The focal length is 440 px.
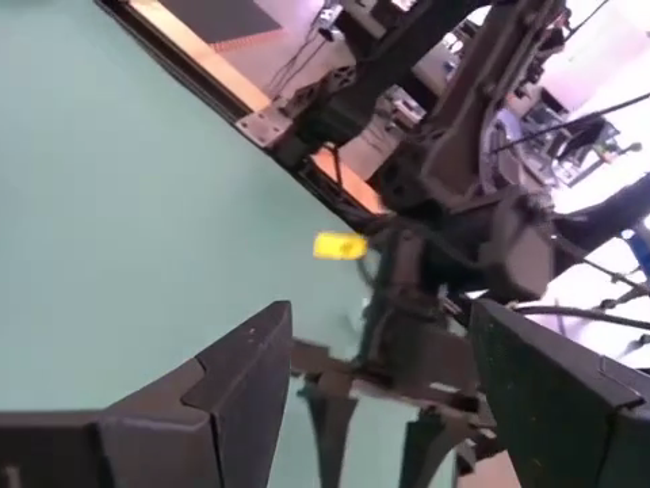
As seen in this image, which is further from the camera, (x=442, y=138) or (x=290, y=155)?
(x=290, y=155)

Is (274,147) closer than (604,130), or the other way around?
(274,147)

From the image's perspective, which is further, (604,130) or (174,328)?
(604,130)

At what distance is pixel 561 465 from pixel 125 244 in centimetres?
40.9

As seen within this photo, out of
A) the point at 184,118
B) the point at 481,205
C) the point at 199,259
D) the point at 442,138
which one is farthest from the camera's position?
the point at 184,118

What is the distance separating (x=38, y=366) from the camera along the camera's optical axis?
305 millimetres

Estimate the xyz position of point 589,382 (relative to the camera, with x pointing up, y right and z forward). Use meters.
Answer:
(-0.020, 0.039, 0.062)

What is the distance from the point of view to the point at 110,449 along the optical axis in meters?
0.038

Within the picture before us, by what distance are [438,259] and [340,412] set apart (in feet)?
0.400

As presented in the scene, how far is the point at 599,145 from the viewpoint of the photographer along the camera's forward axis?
433.1 cm

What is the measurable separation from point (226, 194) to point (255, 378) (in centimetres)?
48.2

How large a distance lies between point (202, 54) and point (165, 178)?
1.033 ft

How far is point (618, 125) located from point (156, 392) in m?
5.297

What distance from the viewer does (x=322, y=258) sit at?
572mm

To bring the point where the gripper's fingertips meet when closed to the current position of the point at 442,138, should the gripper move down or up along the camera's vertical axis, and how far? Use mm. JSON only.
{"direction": "up", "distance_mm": 104}

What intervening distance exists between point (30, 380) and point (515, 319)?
1.065 feet

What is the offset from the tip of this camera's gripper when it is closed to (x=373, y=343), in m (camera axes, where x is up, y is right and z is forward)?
(-0.047, 0.019, 0.184)

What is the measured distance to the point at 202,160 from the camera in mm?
547

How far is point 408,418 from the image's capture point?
18.96 inches

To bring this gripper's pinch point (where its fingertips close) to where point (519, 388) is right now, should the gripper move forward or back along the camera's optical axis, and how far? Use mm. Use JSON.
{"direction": "back", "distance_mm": 29}

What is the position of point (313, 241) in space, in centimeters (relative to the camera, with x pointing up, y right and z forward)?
(0.3, -1.5, 58.3)

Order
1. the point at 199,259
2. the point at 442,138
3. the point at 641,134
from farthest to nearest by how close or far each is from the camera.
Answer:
the point at 641,134
the point at 199,259
the point at 442,138

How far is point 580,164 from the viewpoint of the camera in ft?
14.522

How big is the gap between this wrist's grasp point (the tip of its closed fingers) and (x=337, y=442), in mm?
214

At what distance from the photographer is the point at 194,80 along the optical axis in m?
0.634

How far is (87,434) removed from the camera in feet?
0.116

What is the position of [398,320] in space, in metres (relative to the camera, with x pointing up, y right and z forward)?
(-0.050, 0.049, 0.287)
